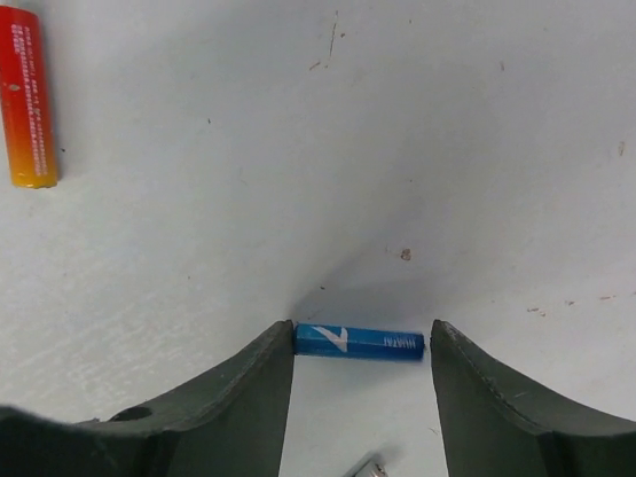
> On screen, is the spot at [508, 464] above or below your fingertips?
below
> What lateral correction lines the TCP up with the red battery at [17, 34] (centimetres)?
8.4 centimetres to the left
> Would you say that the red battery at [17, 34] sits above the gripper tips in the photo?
yes
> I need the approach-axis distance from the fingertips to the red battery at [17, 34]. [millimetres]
~34 millimetres
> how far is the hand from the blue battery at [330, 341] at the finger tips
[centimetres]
~1.1 centimetres
